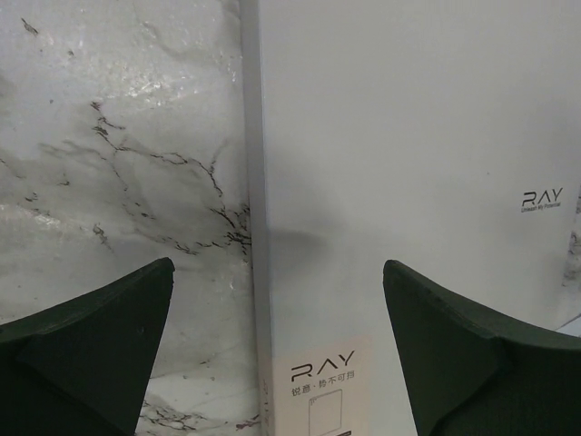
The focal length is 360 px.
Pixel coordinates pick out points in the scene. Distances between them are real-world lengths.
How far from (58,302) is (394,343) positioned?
18.1 centimetres

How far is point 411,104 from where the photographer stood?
0.614 ft

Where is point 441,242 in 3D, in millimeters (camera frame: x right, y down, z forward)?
(91, 13, 217)

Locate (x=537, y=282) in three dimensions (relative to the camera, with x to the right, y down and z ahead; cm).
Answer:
(17.8, 4.4, 25.7)

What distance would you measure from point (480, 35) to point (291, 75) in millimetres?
117

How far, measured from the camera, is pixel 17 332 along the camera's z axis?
0.07 metres

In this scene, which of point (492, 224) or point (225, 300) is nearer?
point (225, 300)

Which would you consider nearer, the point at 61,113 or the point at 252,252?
the point at 61,113

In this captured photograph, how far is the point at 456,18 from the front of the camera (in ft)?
0.62

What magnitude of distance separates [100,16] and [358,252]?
0.15 metres

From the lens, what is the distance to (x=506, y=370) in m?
0.06

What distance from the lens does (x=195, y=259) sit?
0.17 m

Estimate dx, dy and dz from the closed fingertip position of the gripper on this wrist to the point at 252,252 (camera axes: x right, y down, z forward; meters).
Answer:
(-0.014, -0.004, 0.030)

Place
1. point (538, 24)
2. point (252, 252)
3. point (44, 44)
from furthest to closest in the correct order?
point (538, 24) > point (252, 252) > point (44, 44)

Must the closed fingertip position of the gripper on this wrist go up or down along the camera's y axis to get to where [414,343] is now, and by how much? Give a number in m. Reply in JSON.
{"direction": "down", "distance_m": 0.019}

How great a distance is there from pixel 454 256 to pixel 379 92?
114mm

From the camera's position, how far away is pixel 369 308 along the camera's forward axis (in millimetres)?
201

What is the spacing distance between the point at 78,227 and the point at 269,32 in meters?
0.12

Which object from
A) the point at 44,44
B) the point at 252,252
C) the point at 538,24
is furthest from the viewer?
the point at 538,24

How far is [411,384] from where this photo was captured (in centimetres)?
11.4

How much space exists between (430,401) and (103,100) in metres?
0.16

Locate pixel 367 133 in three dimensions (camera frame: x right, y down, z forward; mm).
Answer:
(37, -44, 178)

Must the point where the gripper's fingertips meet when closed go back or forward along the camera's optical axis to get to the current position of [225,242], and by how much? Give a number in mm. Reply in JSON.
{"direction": "forward", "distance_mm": 27}

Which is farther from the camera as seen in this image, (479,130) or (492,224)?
(492,224)

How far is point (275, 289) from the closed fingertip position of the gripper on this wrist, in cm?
2.8

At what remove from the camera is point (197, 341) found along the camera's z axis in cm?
18.4

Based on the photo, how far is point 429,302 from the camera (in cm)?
9.8
